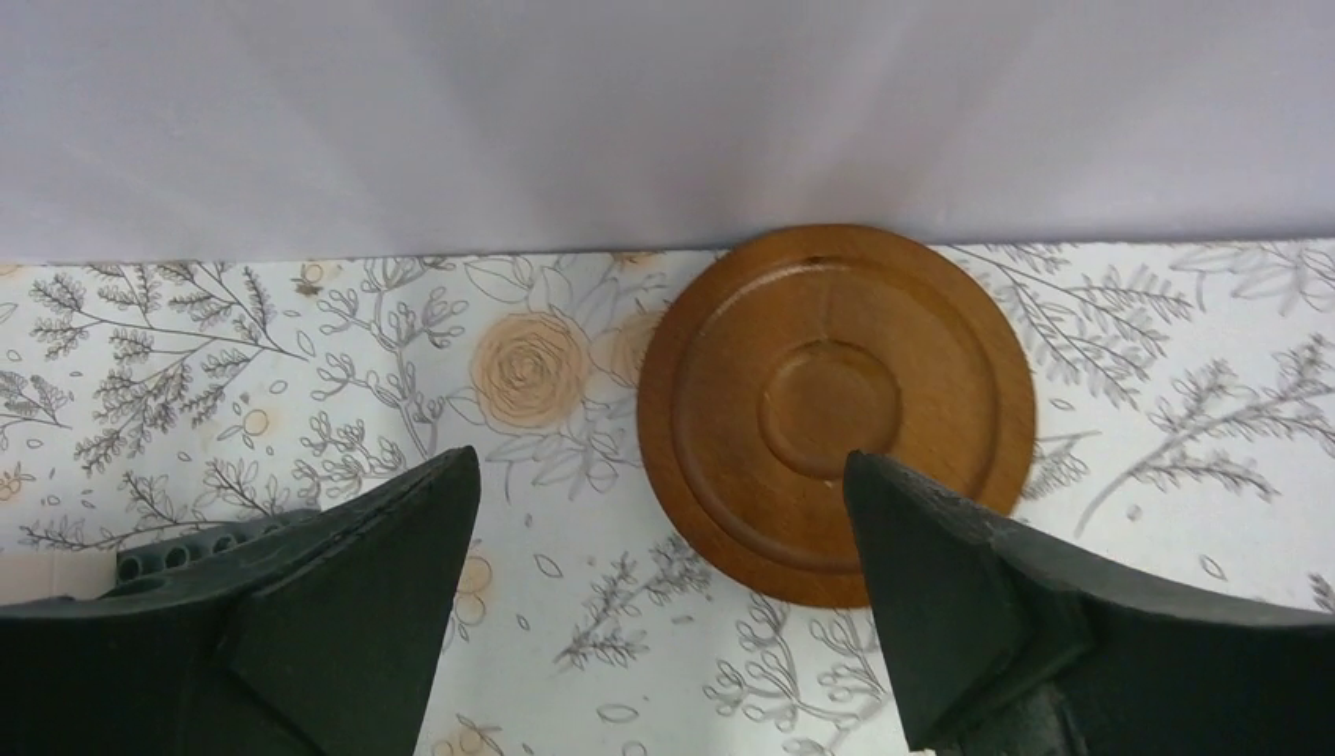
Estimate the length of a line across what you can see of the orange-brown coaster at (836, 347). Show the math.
Real span ≈ 10.8 cm
Opposite edges: (668, 512), (992, 302)
Span in pixels = √((992 - 668)² + (512 - 302)²) = 386 px
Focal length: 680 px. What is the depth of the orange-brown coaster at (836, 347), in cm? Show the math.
Depth = focal length × real span / span in pixels = 680 × 10.8 / 386 = 19.0 cm
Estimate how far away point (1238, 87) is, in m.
0.135
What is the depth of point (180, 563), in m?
0.203
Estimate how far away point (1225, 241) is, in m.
0.191
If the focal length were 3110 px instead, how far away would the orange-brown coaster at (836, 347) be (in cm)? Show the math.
Depth = focal length × real span / span in pixels = 3110 × 10.8 / 386 = 87.0 cm
